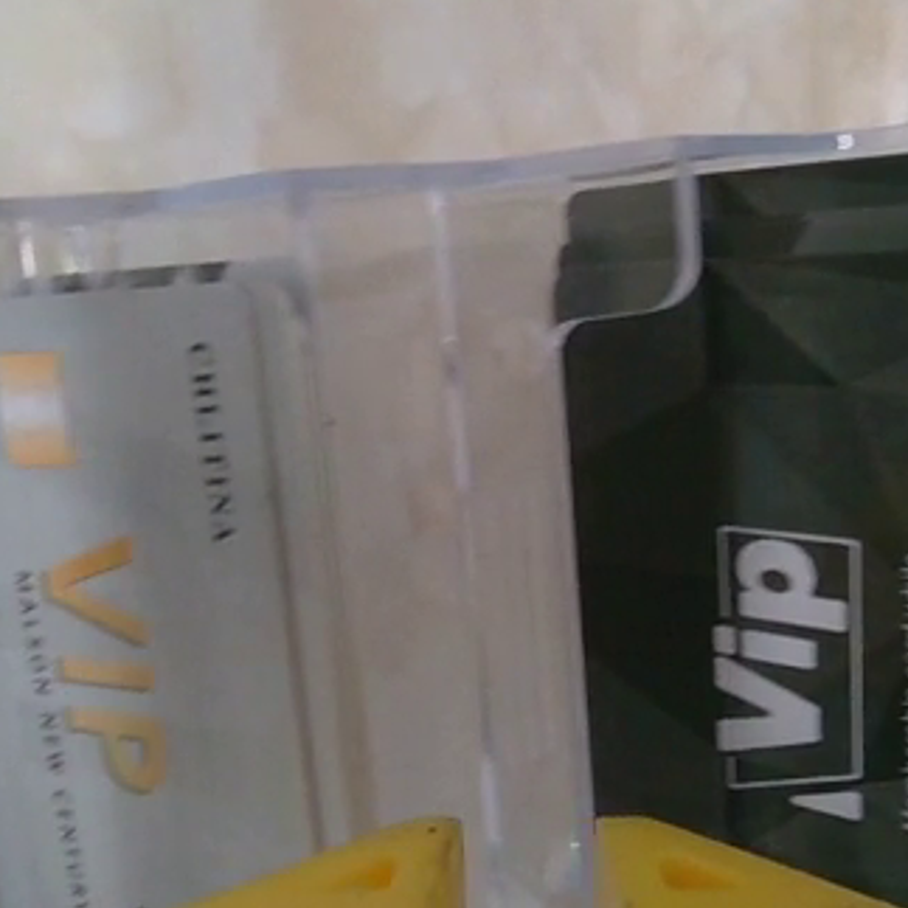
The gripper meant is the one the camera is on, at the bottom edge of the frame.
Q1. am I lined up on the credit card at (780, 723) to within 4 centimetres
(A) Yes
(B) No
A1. (A) Yes

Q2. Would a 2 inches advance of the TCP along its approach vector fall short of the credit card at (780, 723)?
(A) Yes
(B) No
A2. (B) No

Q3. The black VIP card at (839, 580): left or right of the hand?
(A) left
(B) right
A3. (B) right

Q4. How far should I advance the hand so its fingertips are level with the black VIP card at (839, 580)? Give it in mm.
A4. 22 millimetres.

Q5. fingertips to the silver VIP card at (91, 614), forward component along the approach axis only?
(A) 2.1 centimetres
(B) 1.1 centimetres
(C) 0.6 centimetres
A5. (A) 2.1 centimetres

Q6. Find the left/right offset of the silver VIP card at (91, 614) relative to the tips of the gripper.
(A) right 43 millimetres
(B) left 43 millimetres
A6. (B) left 43 millimetres

